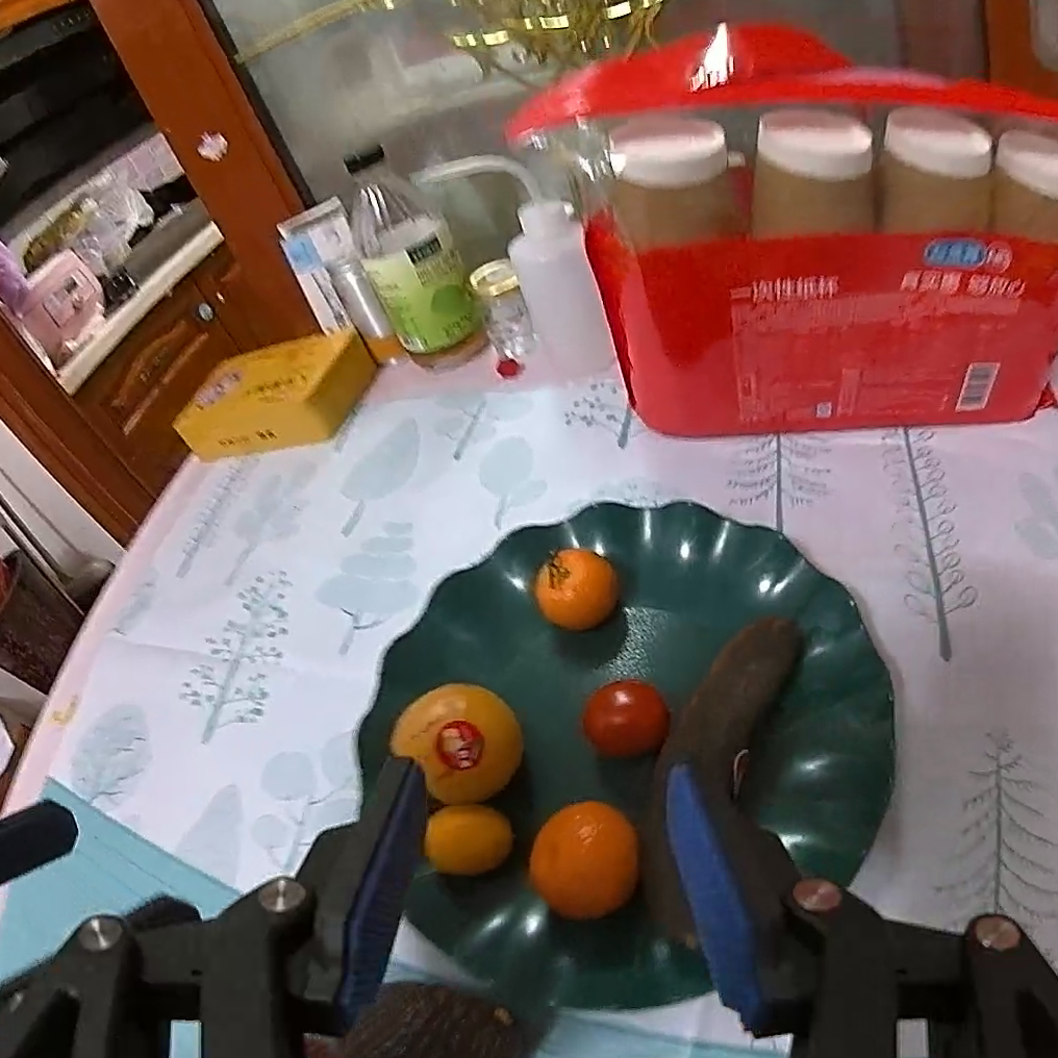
**The arm nudges the yellow tissue pack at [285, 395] directly toward the red tomato at [627, 719]. In which image direction does the yellow tissue pack move, left or right?**
Right.

**Measuring sideways from the yellow tissue pack, which edge of the frame, right or left, could a ruler reach in the shortest distance?**
Left.

**If the yellow tissue pack rested centered on top of the red tomato at [627, 719], would it hide the red tomato at [627, 719] from a camera looking straight down?**
Yes.

**In a smallest-to-largest lineup, would putting the yellow tissue pack before the red tomato at [627, 719] be a mistake?**
Yes.

**Suppose a laser rangefinder on the camera measures both. Which reflection returns sooner, the red tomato at [627, 719] or the yellow tissue pack?**
The red tomato.

